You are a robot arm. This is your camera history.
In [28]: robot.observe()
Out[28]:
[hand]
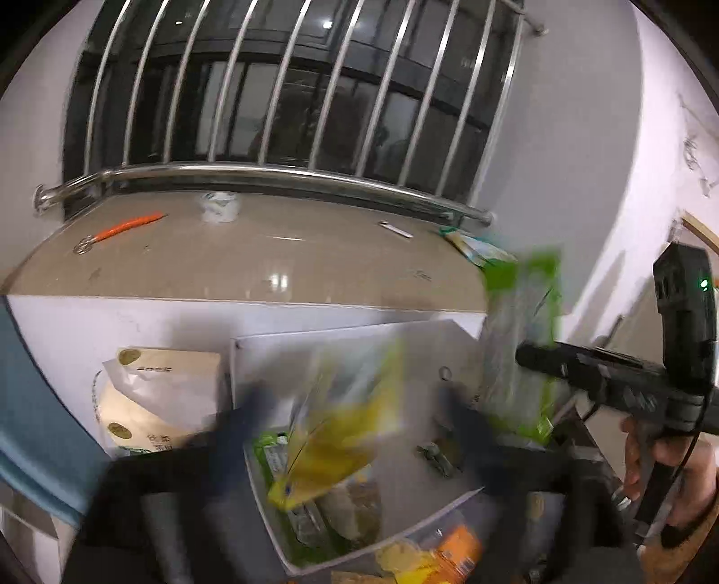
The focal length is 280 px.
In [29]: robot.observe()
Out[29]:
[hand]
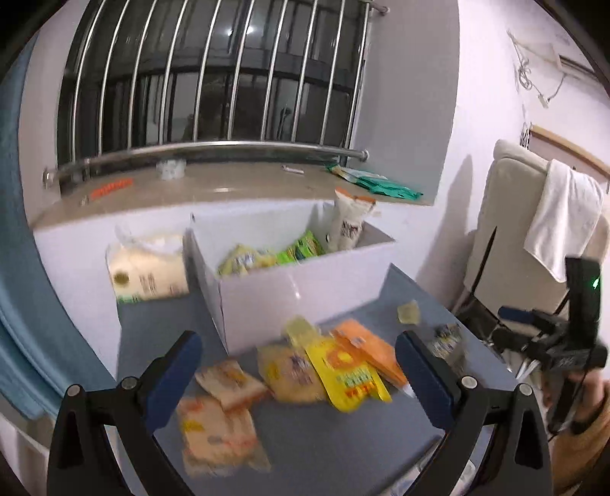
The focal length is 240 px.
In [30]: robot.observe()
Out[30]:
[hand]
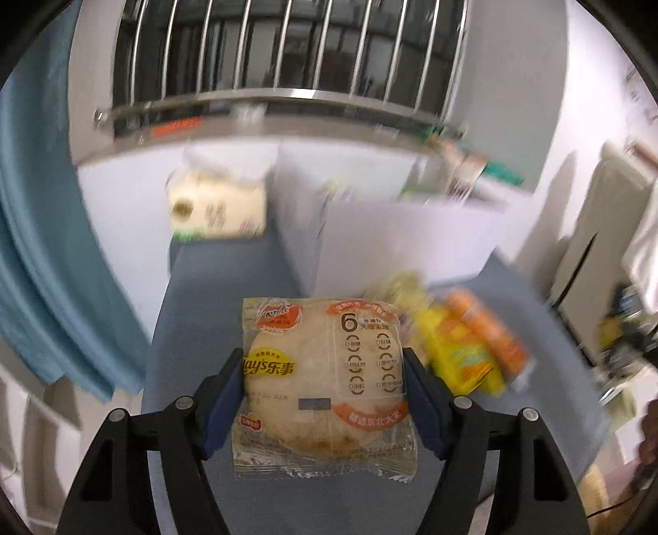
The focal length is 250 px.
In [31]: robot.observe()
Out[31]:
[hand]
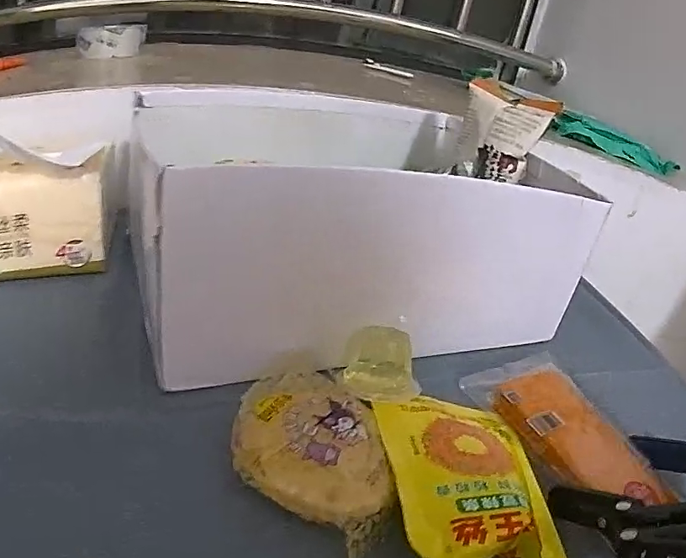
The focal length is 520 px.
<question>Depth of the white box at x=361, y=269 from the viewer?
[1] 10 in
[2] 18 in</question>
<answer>[1]</answer>
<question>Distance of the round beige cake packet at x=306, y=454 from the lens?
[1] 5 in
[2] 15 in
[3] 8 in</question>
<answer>[3]</answer>
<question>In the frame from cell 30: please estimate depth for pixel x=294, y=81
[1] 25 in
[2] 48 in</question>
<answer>[1]</answer>
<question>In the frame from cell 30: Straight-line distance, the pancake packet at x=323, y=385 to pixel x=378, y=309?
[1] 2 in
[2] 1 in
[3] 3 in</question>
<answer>[1]</answer>
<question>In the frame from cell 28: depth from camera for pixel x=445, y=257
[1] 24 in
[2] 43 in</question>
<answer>[1]</answer>
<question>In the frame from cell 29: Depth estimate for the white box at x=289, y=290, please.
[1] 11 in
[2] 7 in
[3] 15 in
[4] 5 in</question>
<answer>[1]</answer>
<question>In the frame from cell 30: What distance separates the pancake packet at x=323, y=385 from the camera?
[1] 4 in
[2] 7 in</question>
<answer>[1]</answer>
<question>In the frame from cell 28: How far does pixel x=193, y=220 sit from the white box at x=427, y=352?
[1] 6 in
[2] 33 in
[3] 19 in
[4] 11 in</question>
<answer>[3]</answer>
